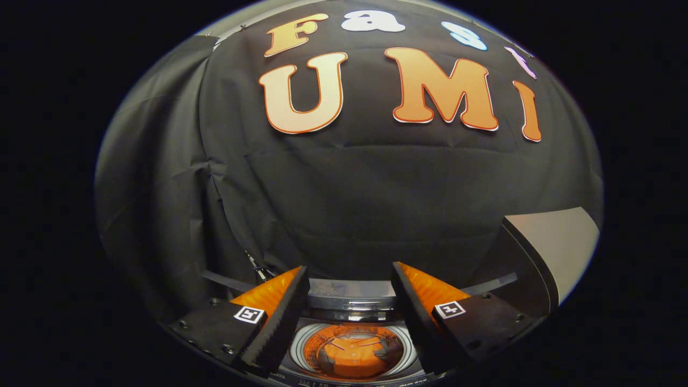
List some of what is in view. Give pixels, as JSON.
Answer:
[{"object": "lid", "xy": [559, 242]}, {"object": "washing machine", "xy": [352, 306]}]

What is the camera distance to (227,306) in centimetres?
6.2

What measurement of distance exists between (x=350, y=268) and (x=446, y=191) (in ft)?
1.78

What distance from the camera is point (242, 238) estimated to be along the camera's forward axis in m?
0.64

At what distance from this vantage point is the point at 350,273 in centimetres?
74.7

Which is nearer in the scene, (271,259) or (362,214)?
(362,214)

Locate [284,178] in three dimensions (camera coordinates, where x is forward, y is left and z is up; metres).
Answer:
(0.601, 0.231, 0.092)

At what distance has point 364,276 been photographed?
0.74 meters

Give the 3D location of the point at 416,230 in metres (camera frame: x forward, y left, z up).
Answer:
(0.598, -0.246, -0.127)

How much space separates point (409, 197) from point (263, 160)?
539mm

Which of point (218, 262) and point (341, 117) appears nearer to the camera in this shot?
point (341, 117)

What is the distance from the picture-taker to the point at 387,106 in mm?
438

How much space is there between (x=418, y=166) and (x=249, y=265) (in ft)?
2.78

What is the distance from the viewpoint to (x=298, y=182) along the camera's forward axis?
0.60 m

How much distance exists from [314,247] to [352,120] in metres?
0.58

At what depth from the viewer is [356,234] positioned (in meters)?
0.65

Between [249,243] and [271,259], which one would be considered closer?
[249,243]

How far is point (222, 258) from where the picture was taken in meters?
0.57
